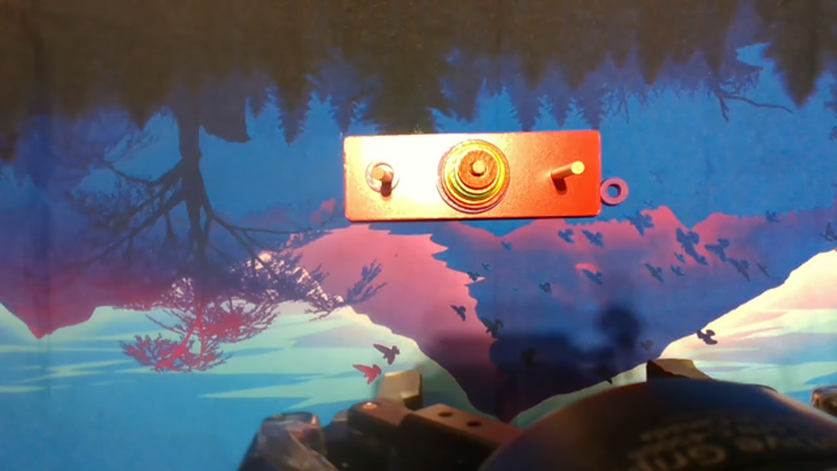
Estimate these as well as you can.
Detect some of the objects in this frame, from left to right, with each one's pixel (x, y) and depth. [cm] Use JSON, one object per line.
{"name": "red peg board", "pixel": [387, 178], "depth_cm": 41.0}
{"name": "purple ring", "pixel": [620, 183], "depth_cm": 41.7}

